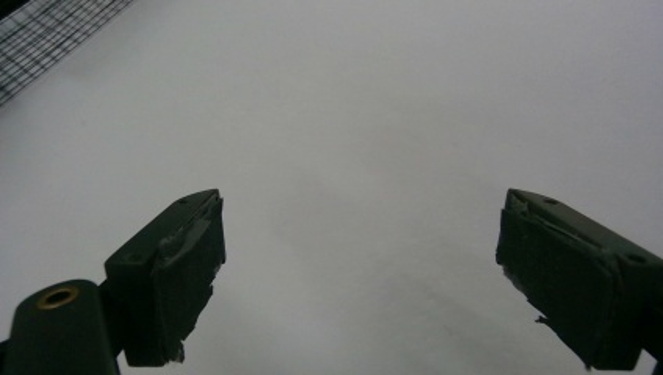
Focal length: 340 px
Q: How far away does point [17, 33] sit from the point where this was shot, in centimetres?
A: roughly 35.3 centimetres
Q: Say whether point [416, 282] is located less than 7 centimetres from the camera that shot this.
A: nope
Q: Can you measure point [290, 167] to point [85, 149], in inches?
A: roughly 6.7 inches
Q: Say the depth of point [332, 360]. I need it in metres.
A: roughly 0.147 metres
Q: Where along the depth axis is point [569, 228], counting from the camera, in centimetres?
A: roughly 7.4 centimetres
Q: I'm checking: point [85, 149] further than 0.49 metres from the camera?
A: nope
